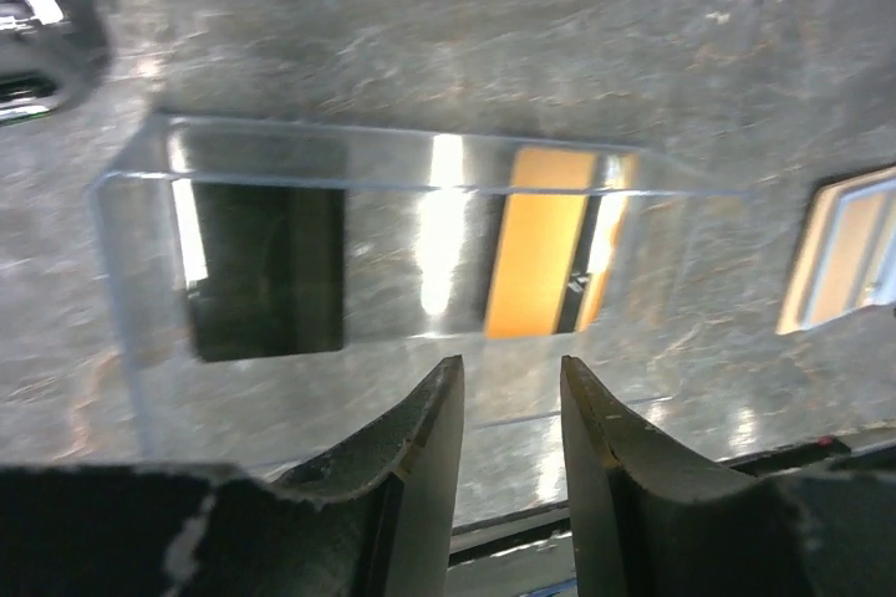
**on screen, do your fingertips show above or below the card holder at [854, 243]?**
below

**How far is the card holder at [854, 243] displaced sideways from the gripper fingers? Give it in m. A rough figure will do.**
0.21 metres to the right

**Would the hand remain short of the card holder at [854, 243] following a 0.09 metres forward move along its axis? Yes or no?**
yes

